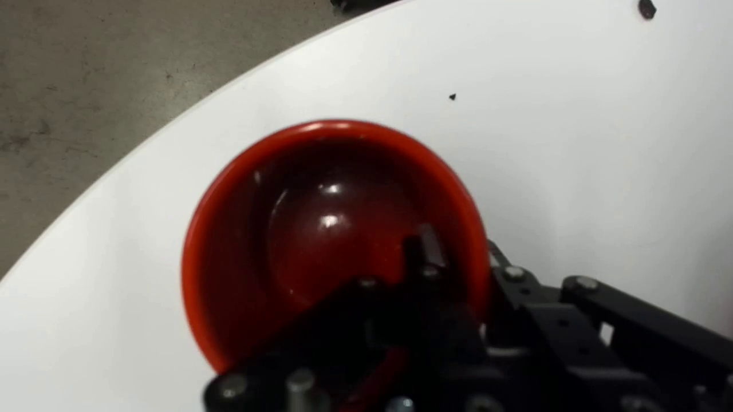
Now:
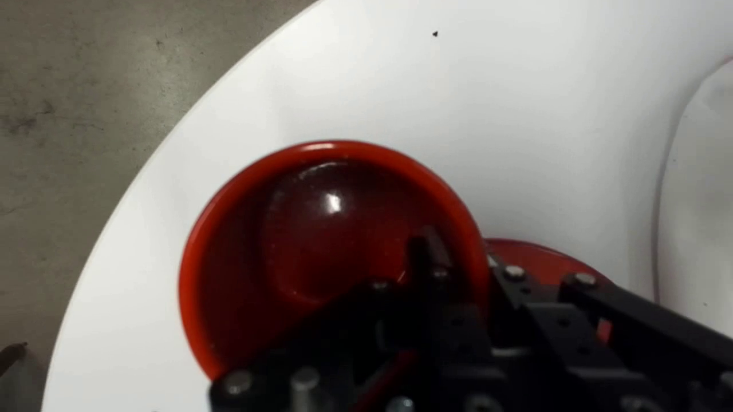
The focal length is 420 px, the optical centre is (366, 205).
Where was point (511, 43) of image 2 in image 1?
[549, 118]
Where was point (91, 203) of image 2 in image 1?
hidden
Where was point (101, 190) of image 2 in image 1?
hidden
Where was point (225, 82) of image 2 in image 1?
[177, 126]
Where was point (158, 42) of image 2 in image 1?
[168, 76]
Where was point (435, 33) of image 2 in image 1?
[452, 96]
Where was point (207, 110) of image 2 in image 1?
[148, 159]
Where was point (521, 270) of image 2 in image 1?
on the gripper
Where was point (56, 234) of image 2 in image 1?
hidden
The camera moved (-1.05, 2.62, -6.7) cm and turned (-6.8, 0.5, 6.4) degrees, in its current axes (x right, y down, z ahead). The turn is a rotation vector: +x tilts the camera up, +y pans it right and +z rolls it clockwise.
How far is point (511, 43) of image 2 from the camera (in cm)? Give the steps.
Same point in image 1: (549, 118)
Lens distortion: small
Without the rotation = (549, 118) rotated by (6.8, -0.5, -6.4) degrees = (537, 44)
Disparity in x = 537 - 511 = 26 px
Pixels from centre = 537 - 366 = 171 px
Depth = (focal length * move right - pixels from centre * move ahead) / disparity = (420 * (-1.05) - 171 * (-6.7)) / 26 = (-441 - (-1145.7)) / 26 = 704.7 / 26 = 27.1 cm
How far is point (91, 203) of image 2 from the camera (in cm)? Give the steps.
Same point in image 1: hidden, so can't triangulate
Depth: about 103.7 cm
